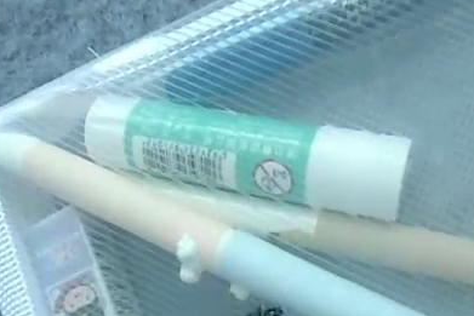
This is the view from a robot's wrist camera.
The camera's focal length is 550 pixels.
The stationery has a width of 2cm.
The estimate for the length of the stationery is 10cm.
